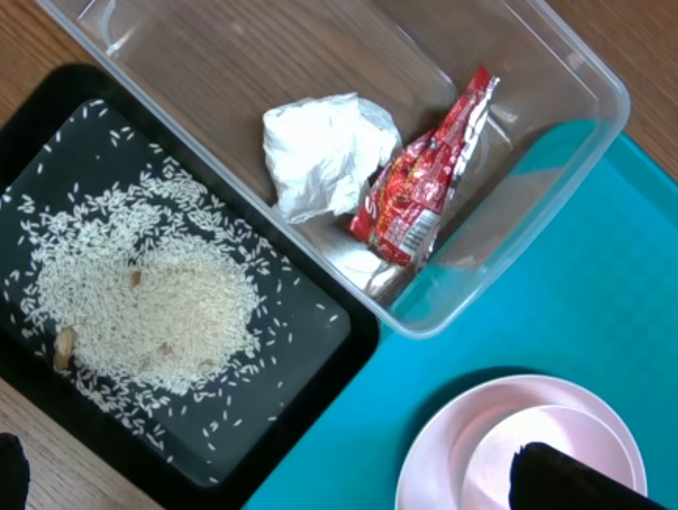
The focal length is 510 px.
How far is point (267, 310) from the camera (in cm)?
36.3
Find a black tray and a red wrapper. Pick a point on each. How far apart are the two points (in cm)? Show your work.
Black tray: at (202, 499), depth ≈ 35.7 cm
Red wrapper: at (397, 219), depth ≈ 33.8 cm
Offset across the image ≈ 23.6 cm
Depth offset = 35.7 - 33.8 = 1.9 cm
Total distance = √(offset across the image² + depth offset²) = √(23.6² + 1.9²) = 23.7 cm
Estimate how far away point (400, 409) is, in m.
0.37
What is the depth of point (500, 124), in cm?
36.6
